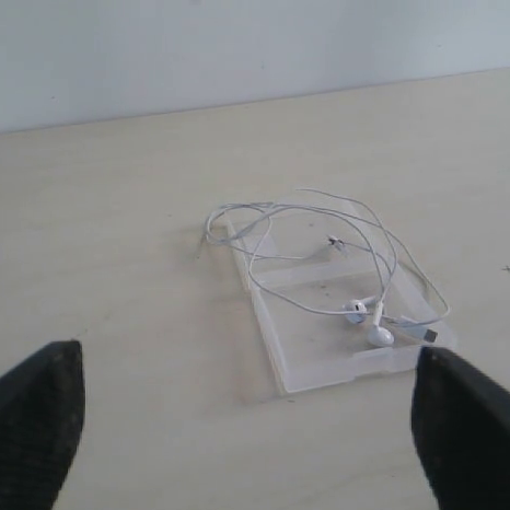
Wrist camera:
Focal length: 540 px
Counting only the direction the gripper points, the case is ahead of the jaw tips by 0.191 metres.
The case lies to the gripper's right.
